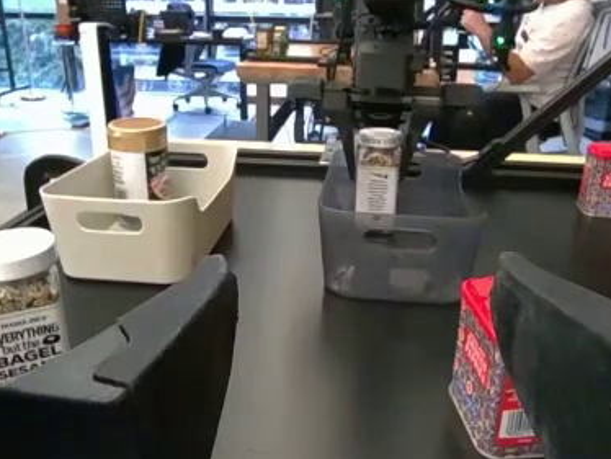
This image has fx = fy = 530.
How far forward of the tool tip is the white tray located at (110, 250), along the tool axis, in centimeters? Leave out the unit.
35.3
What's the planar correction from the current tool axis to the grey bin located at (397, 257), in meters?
right: 0.064; down: 0.163
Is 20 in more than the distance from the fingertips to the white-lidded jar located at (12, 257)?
Yes.
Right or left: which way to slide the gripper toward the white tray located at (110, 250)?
left
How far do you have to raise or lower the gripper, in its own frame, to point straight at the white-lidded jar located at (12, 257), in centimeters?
down: 9.5
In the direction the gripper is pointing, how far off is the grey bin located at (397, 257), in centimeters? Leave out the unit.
33.2
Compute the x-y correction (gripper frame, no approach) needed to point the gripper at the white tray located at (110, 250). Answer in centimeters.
left: 20.4; down: 16.7
